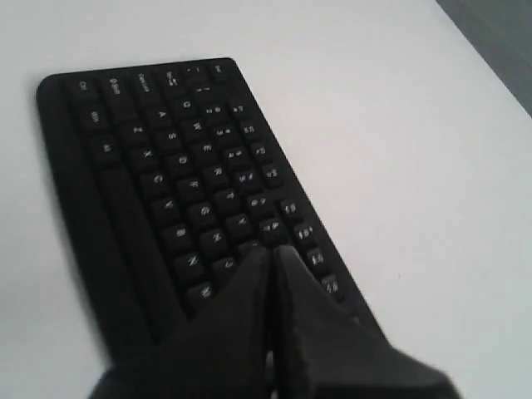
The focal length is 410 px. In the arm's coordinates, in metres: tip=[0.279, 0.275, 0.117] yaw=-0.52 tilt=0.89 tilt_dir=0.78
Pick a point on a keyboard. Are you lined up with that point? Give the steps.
Keyboard: pixel (174, 178)
Spot straight below the gripper: (189, 347)
Error right in the image ≈ -0.021 m
Error up in the image ≈ 0.094 m
Image right, in the arm's axes = (cos(yaw), sin(yaw)) = (cos(-0.52), sin(-0.52)) = (0.868, -0.497)
Image up, in the arm's axes = (-sin(yaw), cos(yaw)) = (0.497, 0.868)
Move = error right × image right + error up × image up = -0.021 × (0.868, -0.497) + 0.094 × (0.497, 0.868) = (0.028, 0.092) m
New position = tip + move = (0.279, 0.275) + (0.028, 0.092) = (0.307, 0.367) m
Length of the move = √(0.028² + 0.092²) = 0.096 m
Lined up (within 0.02 m)? 0.096 ≥ 0.02, so no
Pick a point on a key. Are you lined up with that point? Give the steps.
Key: pixel (104, 151)
Spot straight below the gripper: (189, 347)
Error right in the image ≈ -0.064 m
Error up in the image ≈ 0.104 m
Image right, in the arm's axes = (cos(yaw), sin(yaw)) = (cos(-0.52), sin(-0.52)) = (0.868, -0.497)
Image up, in the arm's axes = (-sin(yaw), cos(yaw)) = (0.497, 0.868)
Move = error right × image right + error up × image up = -0.064 × (0.868, -0.497) + 0.104 × (0.497, 0.868) = (-0.004, 0.122) m
New position = tip + move = (0.279, 0.275) + (-0.004, 0.122) = (0.275, 0.397) m
Length of the move = √((-0.004)² + 0.122²) = 0.122 m
Lined up (within 0.02 m)? 0.122 ≥ 0.02, so no
